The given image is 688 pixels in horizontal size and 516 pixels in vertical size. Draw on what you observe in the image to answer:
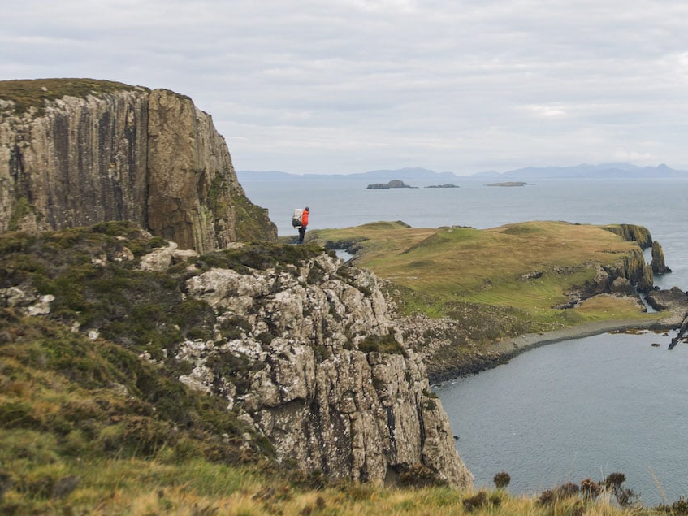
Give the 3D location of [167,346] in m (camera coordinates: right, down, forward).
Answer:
(-7.98, 4.02, 28.61)

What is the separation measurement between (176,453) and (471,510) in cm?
781

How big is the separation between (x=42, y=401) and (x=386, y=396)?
64.9 feet

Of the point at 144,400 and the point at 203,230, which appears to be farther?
the point at 203,230

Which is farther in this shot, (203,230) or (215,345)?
(203,230)

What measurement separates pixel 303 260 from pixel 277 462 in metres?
15.8

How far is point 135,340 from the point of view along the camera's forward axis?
1110 inches

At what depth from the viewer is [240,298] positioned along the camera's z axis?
3262 centimetres

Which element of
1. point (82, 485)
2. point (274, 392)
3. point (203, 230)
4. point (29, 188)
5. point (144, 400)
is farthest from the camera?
point (203, 230)

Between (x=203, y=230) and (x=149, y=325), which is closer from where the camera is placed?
(x=149, y=325)

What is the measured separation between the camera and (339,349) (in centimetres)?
3334

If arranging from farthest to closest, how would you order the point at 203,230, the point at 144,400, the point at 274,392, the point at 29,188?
the point at 203,230, the point at 29,188, the point at 274,392, the point at 144,400

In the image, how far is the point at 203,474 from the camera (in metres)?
15.5

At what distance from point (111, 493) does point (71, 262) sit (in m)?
20.7

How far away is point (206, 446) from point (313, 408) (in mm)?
12741

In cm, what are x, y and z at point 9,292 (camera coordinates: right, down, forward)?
(-1447, 151, 2754)

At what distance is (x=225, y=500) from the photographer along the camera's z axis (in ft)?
43.8

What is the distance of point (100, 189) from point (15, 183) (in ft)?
20.5

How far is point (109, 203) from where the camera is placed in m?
47.1

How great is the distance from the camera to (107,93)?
47.9 meters

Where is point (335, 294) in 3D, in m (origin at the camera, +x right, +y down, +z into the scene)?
(-0.52, 2.12, 36.19)

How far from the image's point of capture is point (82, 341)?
2397 cm

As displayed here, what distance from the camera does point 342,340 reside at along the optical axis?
3386 cm
